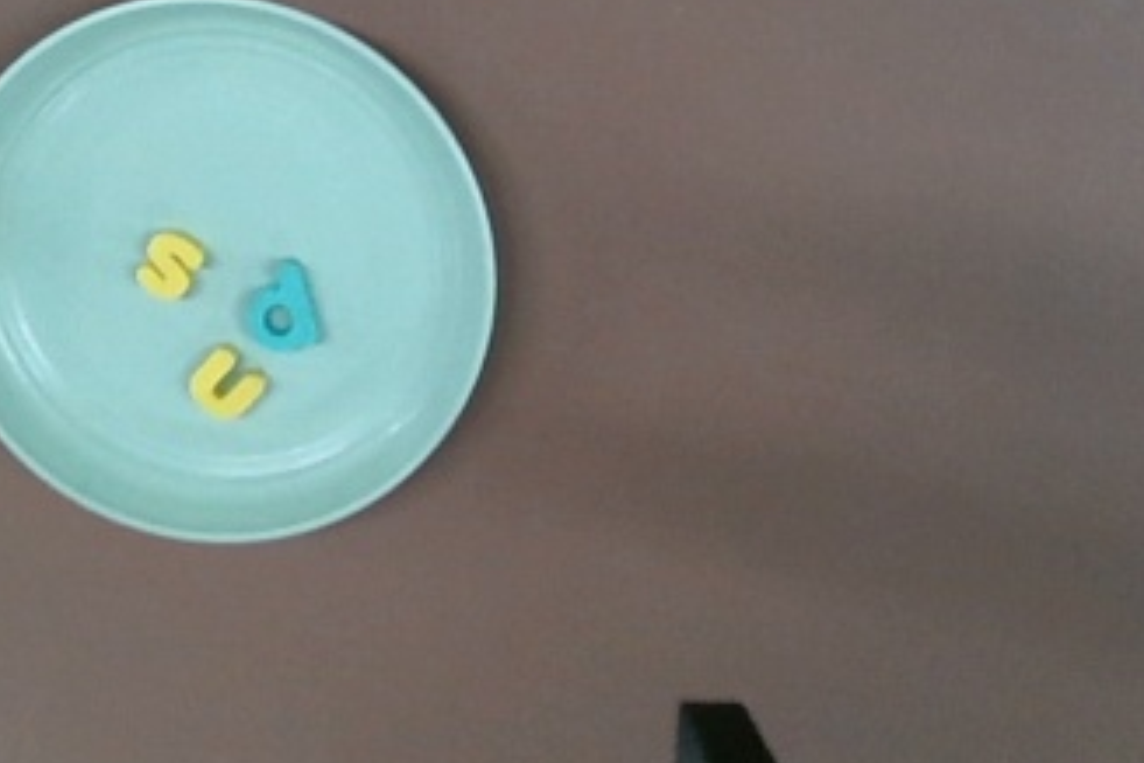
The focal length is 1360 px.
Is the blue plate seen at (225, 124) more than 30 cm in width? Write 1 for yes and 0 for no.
0
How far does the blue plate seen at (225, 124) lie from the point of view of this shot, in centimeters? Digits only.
47.8
